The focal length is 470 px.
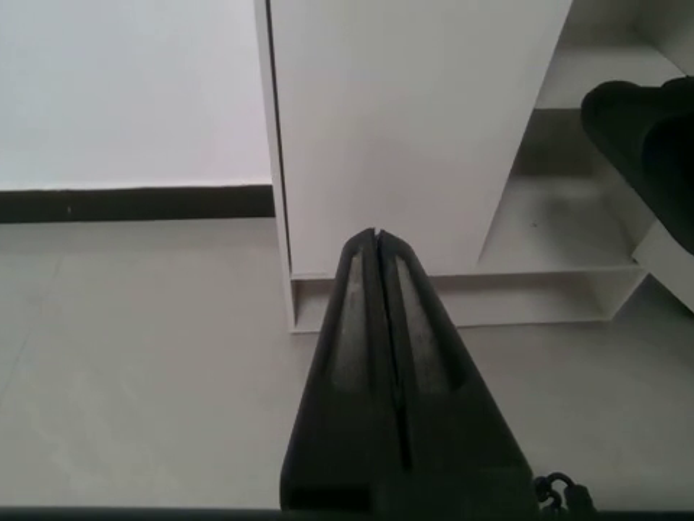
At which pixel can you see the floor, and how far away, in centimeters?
(94, 361), 59.6 centimeters

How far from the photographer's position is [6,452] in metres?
0.524

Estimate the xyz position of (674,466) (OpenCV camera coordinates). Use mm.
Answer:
(400, 252, 569)

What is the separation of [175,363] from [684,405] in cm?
67.3

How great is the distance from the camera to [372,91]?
0.379 meters

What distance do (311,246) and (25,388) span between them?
411 mm

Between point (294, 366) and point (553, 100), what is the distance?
429 mm

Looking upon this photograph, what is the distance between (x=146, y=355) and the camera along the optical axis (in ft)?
1.987

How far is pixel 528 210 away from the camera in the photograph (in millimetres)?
631

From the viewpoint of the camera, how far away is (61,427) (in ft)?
1.781

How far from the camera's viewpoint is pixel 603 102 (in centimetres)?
37.5

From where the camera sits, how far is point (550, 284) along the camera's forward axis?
0.706m

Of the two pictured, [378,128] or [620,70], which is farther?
[620,70]

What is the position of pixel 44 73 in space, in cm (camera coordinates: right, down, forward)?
(-37.7, -23.3, 56.8)

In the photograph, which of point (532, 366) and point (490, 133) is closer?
point (490, 133)

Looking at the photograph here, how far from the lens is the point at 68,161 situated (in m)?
0.653

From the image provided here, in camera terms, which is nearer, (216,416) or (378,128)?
(378,128)

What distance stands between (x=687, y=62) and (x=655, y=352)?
386 mm

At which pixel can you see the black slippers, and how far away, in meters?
[687, 159], 0.327 meters
